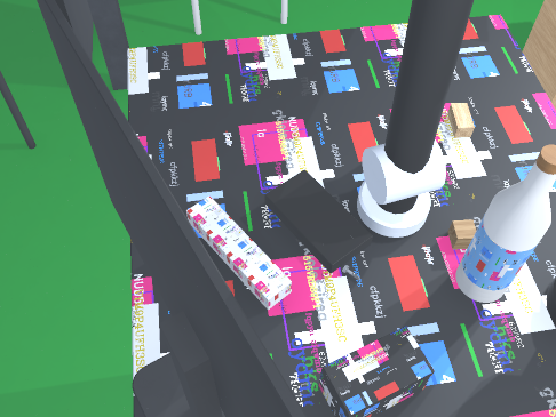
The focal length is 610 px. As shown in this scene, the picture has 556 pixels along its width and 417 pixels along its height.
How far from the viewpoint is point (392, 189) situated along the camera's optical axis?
2.846 ft

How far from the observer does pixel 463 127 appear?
1.065m

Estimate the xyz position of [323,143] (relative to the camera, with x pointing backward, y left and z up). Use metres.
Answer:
(-1.075, -0.080, 0.115)

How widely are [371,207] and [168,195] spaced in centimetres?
59.0

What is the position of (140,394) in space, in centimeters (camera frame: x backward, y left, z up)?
(-81.9, 18.1, -24.4)

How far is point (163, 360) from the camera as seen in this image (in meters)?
0.844

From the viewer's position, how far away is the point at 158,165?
3.429 feet

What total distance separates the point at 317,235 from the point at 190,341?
0.396 m

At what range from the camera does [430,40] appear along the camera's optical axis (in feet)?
2.237

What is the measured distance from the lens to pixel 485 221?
79.5 centimetres

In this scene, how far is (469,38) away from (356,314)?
672 millimetres

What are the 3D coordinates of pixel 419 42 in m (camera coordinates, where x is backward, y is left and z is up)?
(-0.692, -0.162, 0.191)

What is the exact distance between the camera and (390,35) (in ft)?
4.063

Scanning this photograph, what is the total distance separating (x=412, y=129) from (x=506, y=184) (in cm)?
31.9

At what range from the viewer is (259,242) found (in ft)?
3.152

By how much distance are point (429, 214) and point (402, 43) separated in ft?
1.361

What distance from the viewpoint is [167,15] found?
2.701 metres
